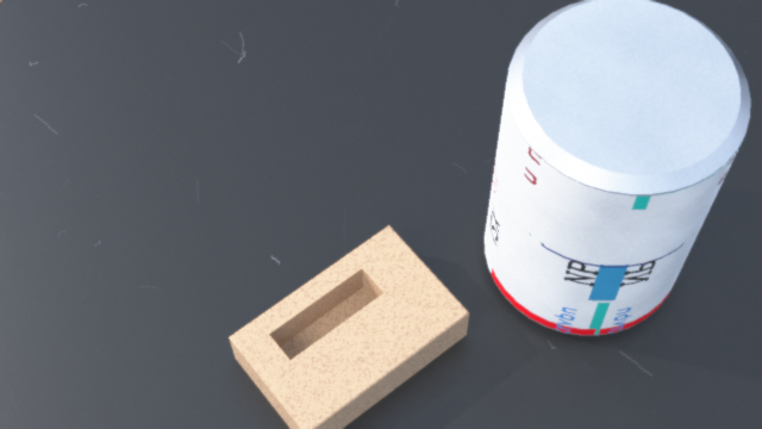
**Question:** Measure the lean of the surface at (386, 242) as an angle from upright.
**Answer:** 90°

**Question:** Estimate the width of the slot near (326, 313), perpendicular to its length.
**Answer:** 1.3 centimetres

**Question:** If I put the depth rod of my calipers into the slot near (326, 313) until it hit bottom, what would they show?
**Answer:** 1.6 centimetres

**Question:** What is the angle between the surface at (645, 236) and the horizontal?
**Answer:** 90°

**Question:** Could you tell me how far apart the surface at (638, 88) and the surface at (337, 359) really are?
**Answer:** 14.0 centimetres

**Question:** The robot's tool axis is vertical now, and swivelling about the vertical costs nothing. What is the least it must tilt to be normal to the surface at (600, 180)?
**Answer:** 46°

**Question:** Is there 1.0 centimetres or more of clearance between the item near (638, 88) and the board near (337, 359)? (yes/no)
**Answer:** yes

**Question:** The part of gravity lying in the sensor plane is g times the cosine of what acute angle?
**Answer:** 60°

